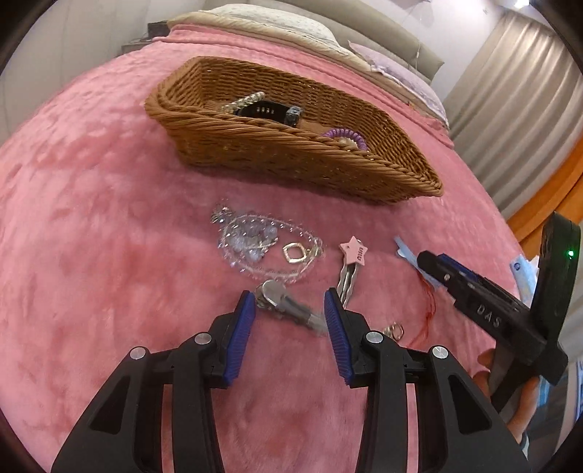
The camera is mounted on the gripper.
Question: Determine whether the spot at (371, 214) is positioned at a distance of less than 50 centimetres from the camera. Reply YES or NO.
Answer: YES

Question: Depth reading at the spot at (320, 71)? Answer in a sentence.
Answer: The spot at (320, 71) is at a depth of 66.4 centimetres.

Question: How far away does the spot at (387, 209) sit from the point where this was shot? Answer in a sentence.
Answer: From the viewpoint of this photo, the spot at (387, 209) is 23.4 centimetres away.

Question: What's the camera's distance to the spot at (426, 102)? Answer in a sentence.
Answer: The camera sees the spot at (426, 102) at a depth of 100.1 centimetres.

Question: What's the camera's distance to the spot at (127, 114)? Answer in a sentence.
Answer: The spot at (127, 114) appears at a camera distance of 17.0 centimetres.

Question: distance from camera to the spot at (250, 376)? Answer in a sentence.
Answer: The camera's distance to the spot at (250, 376) comes out to 9.8 centimetres.

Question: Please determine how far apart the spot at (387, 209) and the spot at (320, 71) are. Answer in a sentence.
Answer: A straight line from the spot at (387, 209) to the spot at (320, 71) would be 74.1 centimetres long.

